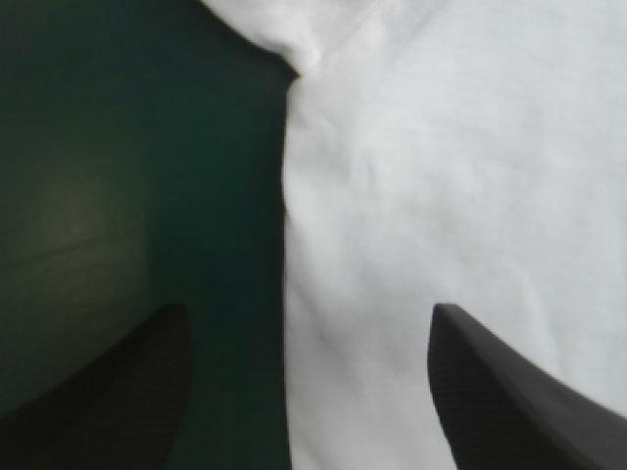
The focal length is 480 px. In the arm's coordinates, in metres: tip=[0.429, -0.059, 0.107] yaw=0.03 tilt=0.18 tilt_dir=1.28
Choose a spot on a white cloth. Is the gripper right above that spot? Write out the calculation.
White cloth: at (456, 144)
Where the gripper would land: (309, 299)
Offset right in the image ≈ 0.043 m
Offset up in the image ≈ 0.045 m
Image right, in the arm's axes = (cos(yaw), sin(yaw)) = (cos(0.03), sin(0.03)) = (1.000, 0.030)
Image up, in the arm's axes = (-sin(yaw), cos(yaw)) = (-0.030, 1.000)
Move = offset right × image right + offset up × image up = 0.043 × (1.000, 0.030) + 0.045 × (-0.030, 1.000) = (0.042, 0.046) m
Target = tip + move = (0.429, -0.059) + (0.042, 0.046) = (0.471, -0.013) m
Distance to move = √(0.042² + 0.046²) = 0.062 m
Lined up (within 0.02 m)? 0.062 ≥ 0.02, so no
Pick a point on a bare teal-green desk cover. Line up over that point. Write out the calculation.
Bare teal-green desk cover: at (142, 117)
Where the gripper would land: (309, 299)
Offset right in the image ≈ -0.044 m
Offset up in the image ≈ 0.055 m
Image right, in the arm's axes = (cos(yaw), sin(yaw)) = (cos(0.03), sin(0.03)) = (1.000, 0.030)
Image up, in the arm's axes = (-sin(yaw), cos(yaw)) = (-0.030, 1.000)
Move = offset right × image right + offset up × image up = -0.044 × (1.000, 0.030) + 0.055 × (-0.030, 1.000) = (-0.046, 0.054) m
Target = tip + move = (0.429, -0.059) + (-0.046, 0.054) = (0.383, -0.005) m
Distance to move = √((-0.046)² + 0.054²) = 0.071 m
Lined up already (within 0.02 m)? 0.071 ≥ 0.02, so no
